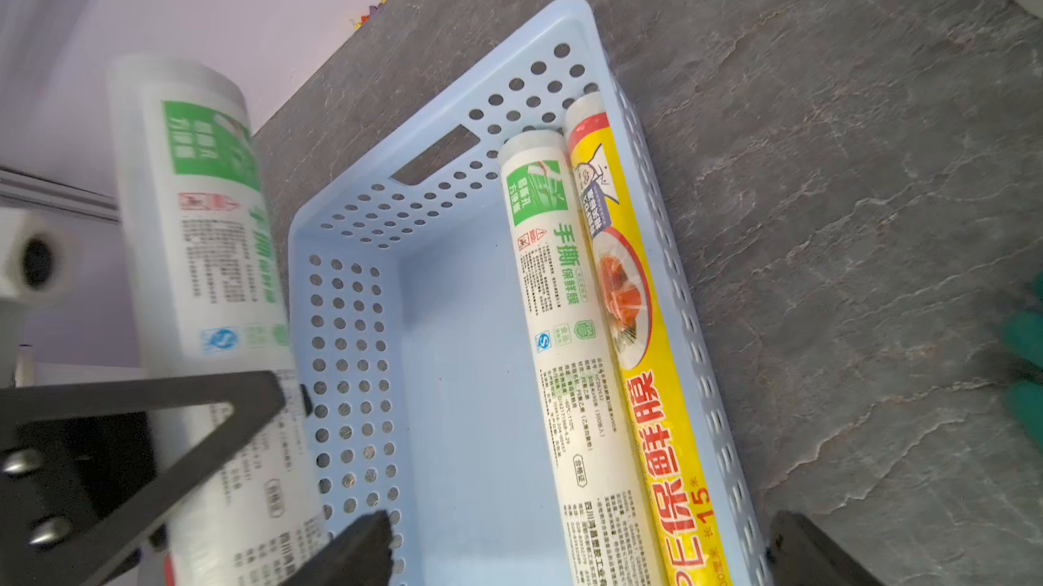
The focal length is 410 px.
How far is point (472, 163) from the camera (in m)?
0.275
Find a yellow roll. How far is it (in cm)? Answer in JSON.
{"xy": [654, 427], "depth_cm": 18.8}
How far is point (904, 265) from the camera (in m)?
0.183
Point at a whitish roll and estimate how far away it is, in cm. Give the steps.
Position in the image: (570, 364)
Opposite edges: (544, 419), (625, 404)
Size in pixels = √((625 - 544)² + (419 - 404)²) = 82 px
True size ≈ 4.1 cm
Depth = focal length · true size / size in pixels = 410 · 4.1 / 82 = 20.5 cm
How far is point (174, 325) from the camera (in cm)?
16.1
